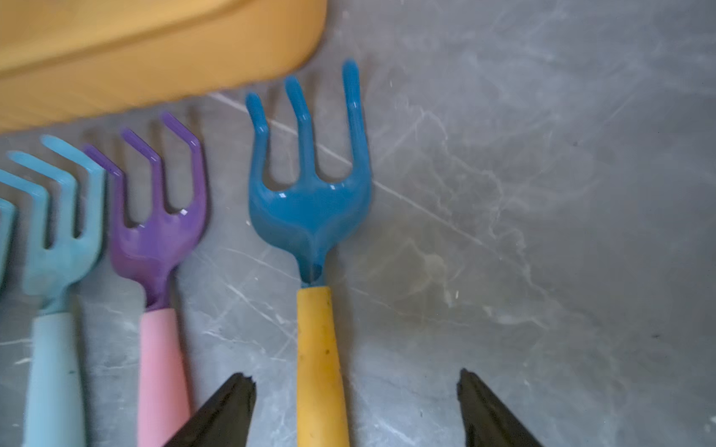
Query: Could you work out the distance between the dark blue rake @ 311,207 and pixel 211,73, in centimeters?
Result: approximately 10.1 cm
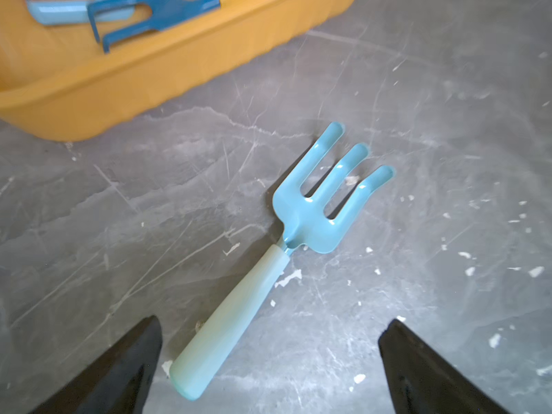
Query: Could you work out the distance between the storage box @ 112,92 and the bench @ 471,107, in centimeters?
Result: approximately 33.6 cm
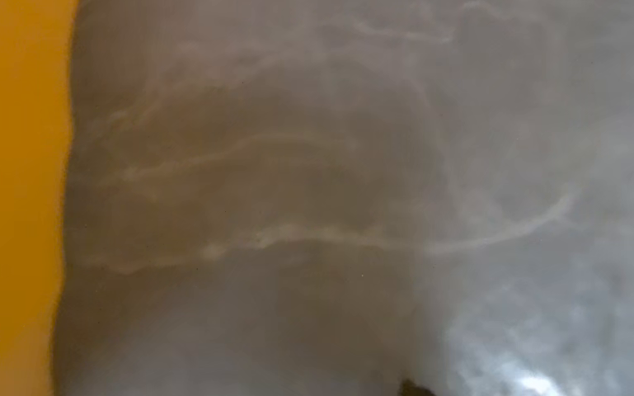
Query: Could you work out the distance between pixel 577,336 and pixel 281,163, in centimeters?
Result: approximately 5.5 cm
